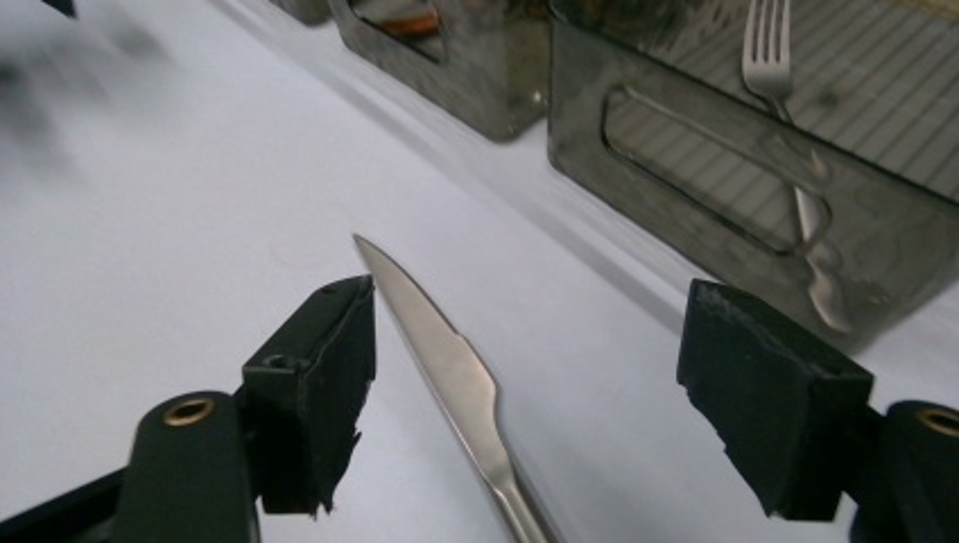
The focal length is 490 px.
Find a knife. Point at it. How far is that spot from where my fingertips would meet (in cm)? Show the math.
Where the fingertips would meet: pixel (517, 300), depth ≈ 11.2 cm
Knife: pixel (453, 363), depth ≈ 18.7 cm
Ahead = object depth − fingertip depth = 18.7 − 11.2 = 7.5 cm
Right of the fingertips ≈ -1.8 cm
Down from the fingertips ≈ 2.8 cm
Distance = √(ahead² + right² + down²) = √(7.5² + (-1.8)² + 2.8²) = 8.2 cm
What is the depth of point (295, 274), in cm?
21.7
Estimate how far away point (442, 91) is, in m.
0.256
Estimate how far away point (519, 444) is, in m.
0.168
